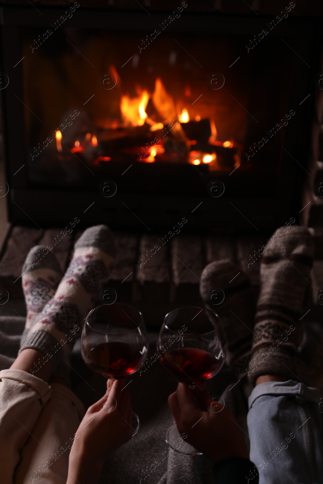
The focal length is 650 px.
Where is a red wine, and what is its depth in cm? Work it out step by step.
Pixel: (114, 359)
Edges: (85, 358), (142, 360)
Apparent span = sqrt((142 - 85)**2 + (360 - 358)**2) = 57 px
True span ~ 8.0 cm
Depth = focal length * true span / apparent span = 650 * 8.0 / 57 = 91.2 cm
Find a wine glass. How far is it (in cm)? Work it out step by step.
Pixel: (190, 354)
Edges: (180, 451), (196, 308)
Apparent span = sqrt((196 - 180)**2 + (451 - 308)**2) = 144 px
True span ~ 20.6 cm
Depth = focal length * true span / apparent span = 650 * 20.6 / 144 = 93.0 cm
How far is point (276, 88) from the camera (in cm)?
137.8
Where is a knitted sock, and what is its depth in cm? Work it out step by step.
Pixel: (282, 305)
Edges: (271, 373), (293, 227)
Apparent span = sqrt((293 - 271)**2 + (373 - 227)**2) = 148 px
True span ~ 28.8 cm
Depth = focal length * true span / apparent span = 650 * 28.8 / 148 = 126.5 cm
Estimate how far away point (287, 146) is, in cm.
141.2
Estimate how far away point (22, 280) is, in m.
1.340
